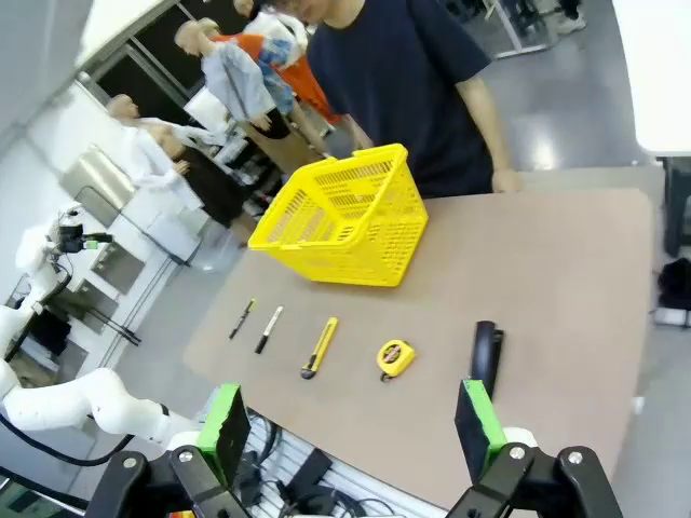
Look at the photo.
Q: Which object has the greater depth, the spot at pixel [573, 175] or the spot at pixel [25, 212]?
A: the spot at pixel [25, 212]
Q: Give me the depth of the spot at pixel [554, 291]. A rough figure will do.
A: about 2 ft
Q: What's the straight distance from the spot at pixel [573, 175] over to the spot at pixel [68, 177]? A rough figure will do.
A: about 14 ft
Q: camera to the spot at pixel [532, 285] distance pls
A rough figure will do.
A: about 2 ft
